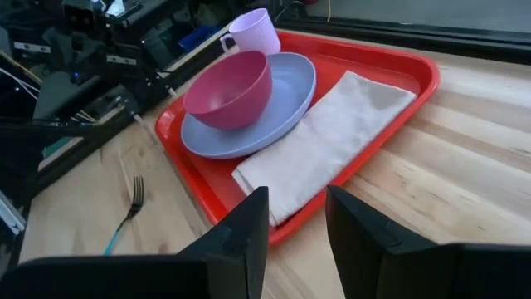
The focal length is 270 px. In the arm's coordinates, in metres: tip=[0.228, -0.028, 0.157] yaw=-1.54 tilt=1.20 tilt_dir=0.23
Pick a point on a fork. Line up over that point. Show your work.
Fork: pixel (138, 200)
Where the gripper would land: below the image
Error right in the image ≈ -0.337 m
Error up in the image ≈ 0.194 m
Image right, in the arm's axes = (cos(yaw), sin(yaw)) = (cos(-1.54), sin(-1.54)) = (0.031, -1.000)
Image up, in the arm's axes = (-sin(yaw), cos(yaw)) = (1.000, 0.031)
Move = error right × image right + error up × image up = -0.337 × (0.031, -1.000) + 0.194 × (1.000, 0.031) = (0.184, 0.343) m
Target = tip + move = (0.228, -0.028) + (0.184, 0.343) = (0.412, 0.315) m
Length of the move = √(0.184² + 0.343²) = 0.389 m
Already lined up (within 0.02 m)? 0.389 ≥ 0.02, so no
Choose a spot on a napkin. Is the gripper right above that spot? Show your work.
Napkin: pixel (328, 141)
Where the gripper would land: below the image
Error right in the image ≈ -0.008 m
Error up in the image ≈ 0.191 m
Image right, in the arm's axes = (cos(yaw), sin(yaw)) = (cos(-1.54), sin(-1.54)) = (0.031, -1.000)
Image up, in the arm's axes = (-sin(yaw), cos(yaw)) = (1.000, 0.031)
Move = error right × image right + error up × image up = -0.008 × (0.031, -1.000) + 0.191 × (1.000, 0.031) = (0.191, 0.014) m
Target = tip + move = (0.228, -0.028) + (0.191, 0.014) = (0.419, -0.014) m
Length of the move = √(0.191² + 0.014²) = 0.192 m
Lined up (within 0.02 m)? 0.192 ≥ 0.02, so no
